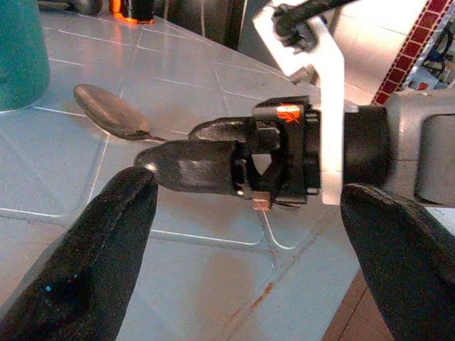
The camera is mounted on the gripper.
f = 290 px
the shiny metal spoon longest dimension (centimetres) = 6.9
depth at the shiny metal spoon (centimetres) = 21.6
